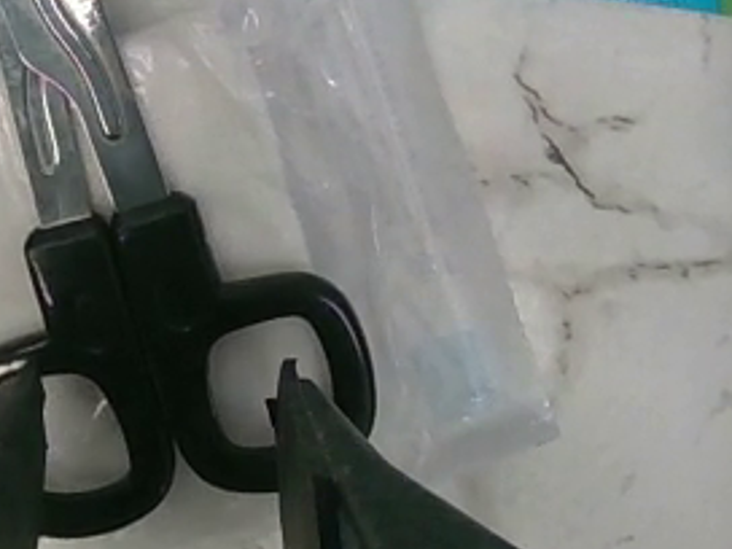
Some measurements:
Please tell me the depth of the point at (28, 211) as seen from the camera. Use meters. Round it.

0.16 meters

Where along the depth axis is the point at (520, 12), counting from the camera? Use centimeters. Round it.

15 centimeters

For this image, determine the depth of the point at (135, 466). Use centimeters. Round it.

17 centimeters

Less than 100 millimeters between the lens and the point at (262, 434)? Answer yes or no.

no

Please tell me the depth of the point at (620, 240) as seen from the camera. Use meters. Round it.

0.17 meters

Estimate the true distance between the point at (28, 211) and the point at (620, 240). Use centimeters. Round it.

9 centimeters

